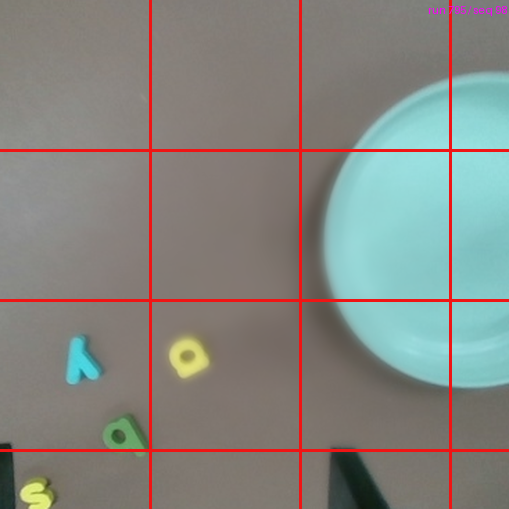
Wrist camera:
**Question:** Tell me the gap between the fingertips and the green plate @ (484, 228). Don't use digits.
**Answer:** Twenty-nine centimetres

